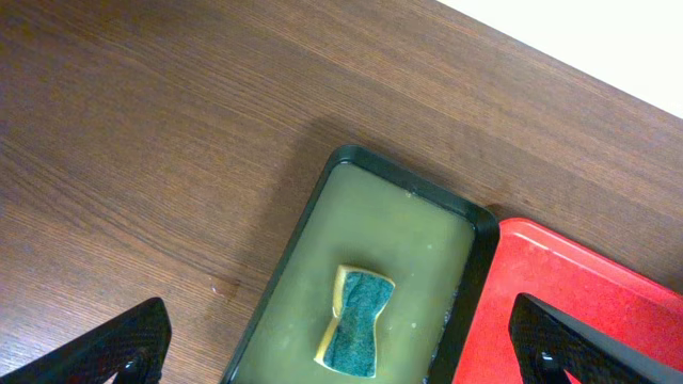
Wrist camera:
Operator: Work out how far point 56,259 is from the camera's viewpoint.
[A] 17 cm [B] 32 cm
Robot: [B]
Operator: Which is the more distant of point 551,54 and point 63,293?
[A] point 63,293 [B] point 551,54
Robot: [B]
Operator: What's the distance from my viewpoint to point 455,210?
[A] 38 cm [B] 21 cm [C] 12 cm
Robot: [A]
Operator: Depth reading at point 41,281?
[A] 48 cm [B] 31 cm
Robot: [B]
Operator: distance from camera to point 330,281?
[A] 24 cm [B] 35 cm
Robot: [B]
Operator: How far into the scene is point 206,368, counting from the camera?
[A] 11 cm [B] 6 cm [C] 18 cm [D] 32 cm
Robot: [D]
